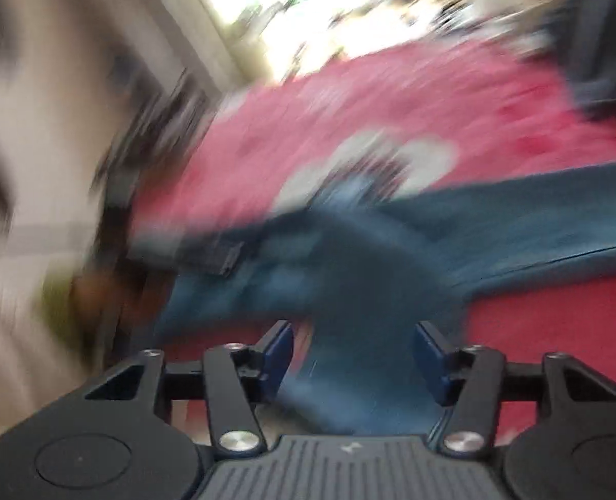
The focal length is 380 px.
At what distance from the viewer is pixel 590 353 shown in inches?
9.76

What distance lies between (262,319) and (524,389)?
0.361 metres

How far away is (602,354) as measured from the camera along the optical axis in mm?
241

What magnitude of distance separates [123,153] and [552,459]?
0.818m

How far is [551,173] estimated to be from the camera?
365 millimetres

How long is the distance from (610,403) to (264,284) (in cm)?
40.0

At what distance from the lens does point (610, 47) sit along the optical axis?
36.2 centimetres

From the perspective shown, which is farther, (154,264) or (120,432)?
(154,264)

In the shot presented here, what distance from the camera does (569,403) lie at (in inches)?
2.33

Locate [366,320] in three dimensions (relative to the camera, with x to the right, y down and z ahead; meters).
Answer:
(0.056, 0.068, 0.361)

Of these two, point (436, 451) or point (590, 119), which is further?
point (590, 119)

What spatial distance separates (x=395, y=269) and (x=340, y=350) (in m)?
0.097

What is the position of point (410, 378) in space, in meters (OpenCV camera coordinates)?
(0.087, 0.110, 0.306)

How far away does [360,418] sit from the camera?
0.980 ft

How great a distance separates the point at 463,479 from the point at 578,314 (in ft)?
1.039

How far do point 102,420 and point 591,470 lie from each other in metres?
0.088

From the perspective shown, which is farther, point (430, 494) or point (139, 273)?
point (139, 273)

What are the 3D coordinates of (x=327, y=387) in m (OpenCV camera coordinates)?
(0.016, 0.125, 0.333)

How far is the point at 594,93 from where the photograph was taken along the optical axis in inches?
15.71

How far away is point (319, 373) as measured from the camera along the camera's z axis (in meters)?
0.348

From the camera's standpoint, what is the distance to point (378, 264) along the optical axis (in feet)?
1.264
